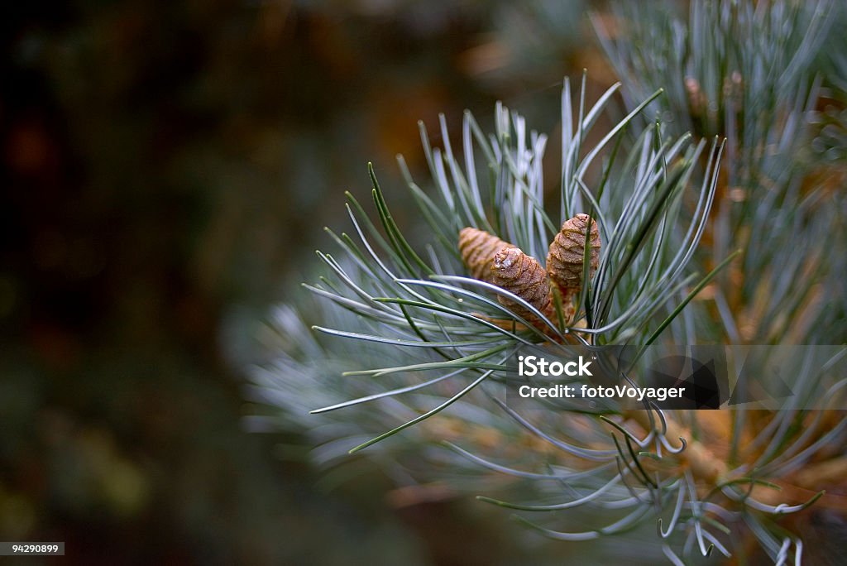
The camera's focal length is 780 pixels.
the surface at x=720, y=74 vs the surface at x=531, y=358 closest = The surface at x=531, y=358.
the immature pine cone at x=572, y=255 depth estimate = 6.6 inches.
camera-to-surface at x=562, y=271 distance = 6.7 inches.
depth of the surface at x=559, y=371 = 7.0 inches.
